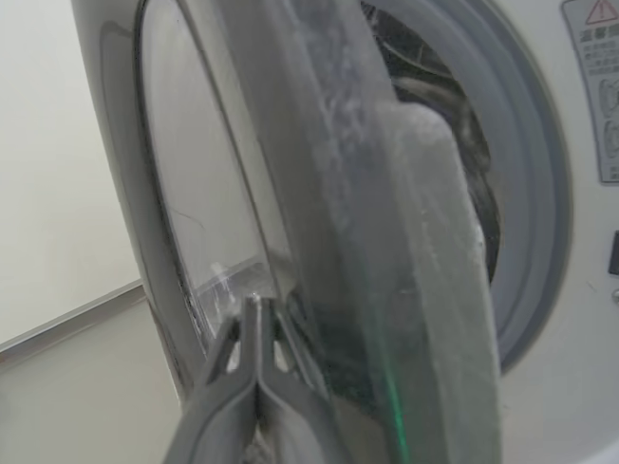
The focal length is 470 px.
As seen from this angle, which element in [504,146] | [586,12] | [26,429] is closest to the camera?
[586,12]

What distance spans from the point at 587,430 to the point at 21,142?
99.6 centimetres

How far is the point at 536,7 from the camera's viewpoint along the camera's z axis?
21.1cm

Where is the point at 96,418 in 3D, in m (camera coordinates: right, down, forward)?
(-0.385, 0.340, 0.780)

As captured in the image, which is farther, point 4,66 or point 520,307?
point 4,66

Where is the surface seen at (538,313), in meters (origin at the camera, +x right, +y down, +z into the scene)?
(0.116, 0.042, 0.255)

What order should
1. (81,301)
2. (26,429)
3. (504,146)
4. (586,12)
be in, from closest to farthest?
(586,12), (504,146), (26,429), (81,301)

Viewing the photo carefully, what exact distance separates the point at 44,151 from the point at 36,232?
6.71 inches

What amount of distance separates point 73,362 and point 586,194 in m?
1.02

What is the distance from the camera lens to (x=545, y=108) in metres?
0.22

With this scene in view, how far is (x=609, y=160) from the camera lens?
0.699 ft

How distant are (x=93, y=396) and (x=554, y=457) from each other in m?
0.82

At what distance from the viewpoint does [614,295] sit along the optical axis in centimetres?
22.8

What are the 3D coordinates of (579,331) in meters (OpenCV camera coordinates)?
(0.131, 0.049, 0.245)

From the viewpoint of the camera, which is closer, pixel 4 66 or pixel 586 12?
pixel 586 12

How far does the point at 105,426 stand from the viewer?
763mm

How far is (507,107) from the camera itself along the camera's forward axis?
0.23 metres

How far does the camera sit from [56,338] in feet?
3.40

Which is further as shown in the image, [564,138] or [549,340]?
[549,340]

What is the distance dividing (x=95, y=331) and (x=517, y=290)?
1048 mm

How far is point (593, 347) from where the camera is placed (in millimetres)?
243

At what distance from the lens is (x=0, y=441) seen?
28.95 inches
